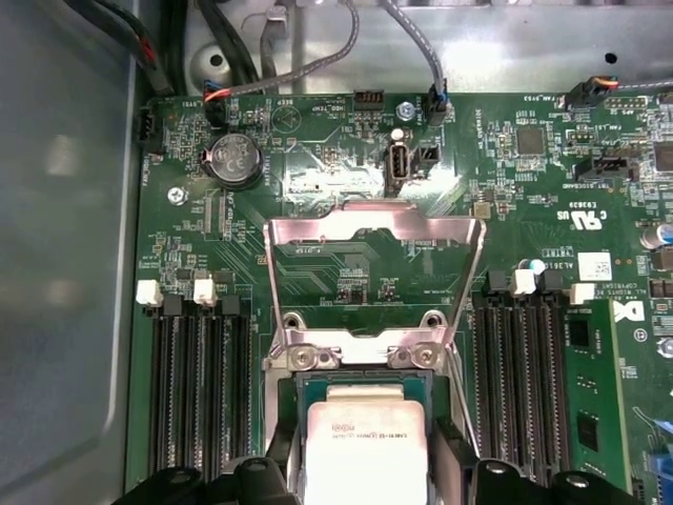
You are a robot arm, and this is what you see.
3D dist the cpu cover at (368, 216) to the point at (577, 102) (inches) = 5
the case wall at (63, 264) camera depth (inches) = 5
the point at (145, 158) depth value (inches) = 7
the cpu cover at (368, 216) or the point at (155, 76) farther away = point at (155, 76)
farther from camera (the point at (350, 152) vs the point at (312, 431)) = point at (350, 152)
range the point at (350, 152) to the case wall at (63, 264) (inches) = 4
